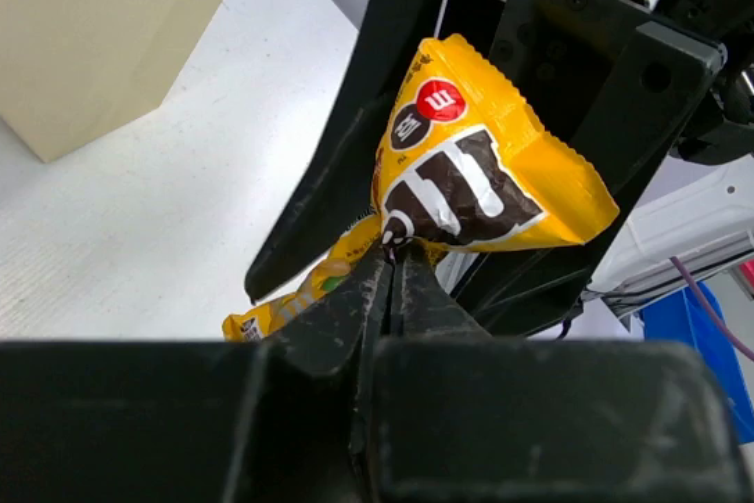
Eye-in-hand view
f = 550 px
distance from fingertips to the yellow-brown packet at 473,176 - 0.035 metres.
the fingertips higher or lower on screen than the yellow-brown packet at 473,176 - Lower.
